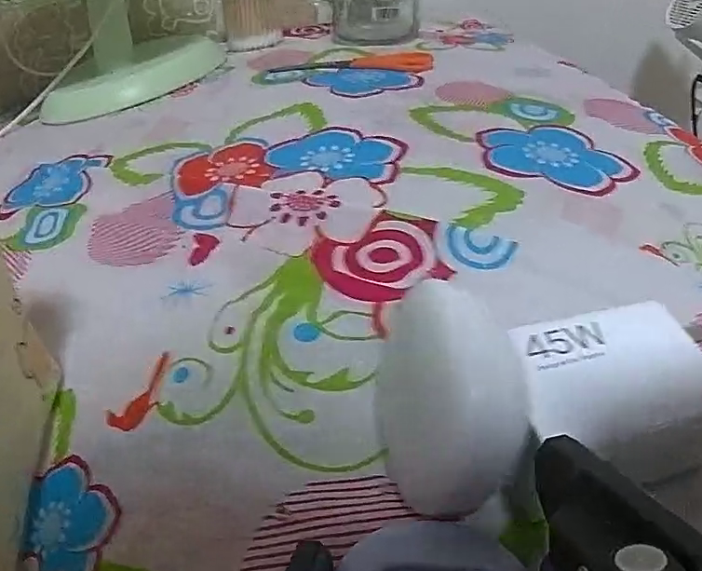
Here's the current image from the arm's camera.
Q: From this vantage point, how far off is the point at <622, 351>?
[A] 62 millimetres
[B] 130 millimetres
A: B
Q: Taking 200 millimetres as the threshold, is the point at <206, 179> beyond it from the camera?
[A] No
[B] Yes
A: B
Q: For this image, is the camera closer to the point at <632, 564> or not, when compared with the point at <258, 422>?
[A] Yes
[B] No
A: A
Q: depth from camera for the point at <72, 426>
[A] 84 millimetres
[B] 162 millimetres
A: B
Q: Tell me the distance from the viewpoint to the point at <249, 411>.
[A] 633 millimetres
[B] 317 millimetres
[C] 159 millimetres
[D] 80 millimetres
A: C
